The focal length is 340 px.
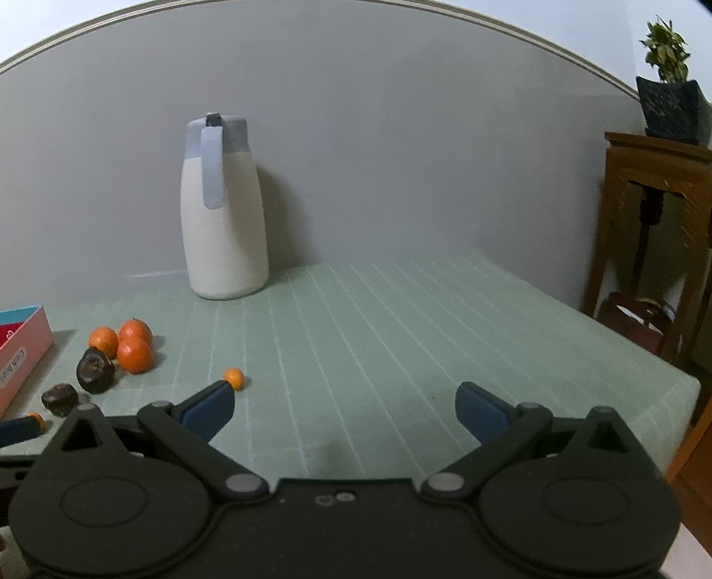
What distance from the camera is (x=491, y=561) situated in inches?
1.38

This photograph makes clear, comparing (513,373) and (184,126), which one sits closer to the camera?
(513,373)

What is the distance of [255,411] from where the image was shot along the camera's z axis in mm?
265

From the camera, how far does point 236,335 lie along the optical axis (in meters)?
0.38

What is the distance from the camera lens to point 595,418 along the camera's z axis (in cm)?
7.2

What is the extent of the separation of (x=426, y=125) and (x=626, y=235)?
0.68m

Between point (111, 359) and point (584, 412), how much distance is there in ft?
1.62

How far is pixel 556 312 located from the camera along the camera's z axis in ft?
1.43

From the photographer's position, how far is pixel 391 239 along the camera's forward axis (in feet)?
2.14

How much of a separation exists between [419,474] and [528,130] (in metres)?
0.75

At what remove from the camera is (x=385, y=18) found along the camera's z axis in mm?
496

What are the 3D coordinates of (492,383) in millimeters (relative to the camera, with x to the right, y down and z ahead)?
(128, 86, 293)

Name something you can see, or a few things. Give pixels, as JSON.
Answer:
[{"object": "wooden stand", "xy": [654, 212]}, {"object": "tiny orange fruit", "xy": [235, 378]}]

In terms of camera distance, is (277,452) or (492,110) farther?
(492,110)

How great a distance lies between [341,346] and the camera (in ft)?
1.19

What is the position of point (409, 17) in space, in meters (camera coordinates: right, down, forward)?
(0.108, -0.527, 0.503)

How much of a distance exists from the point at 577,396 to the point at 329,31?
0.65 m

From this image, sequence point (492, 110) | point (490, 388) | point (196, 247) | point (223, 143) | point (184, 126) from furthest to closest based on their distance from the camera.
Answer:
1. point (492, 110)
2. point (184, 126)
3. point (196, 247)
4. point (223, 143)
5. point (490, 388)
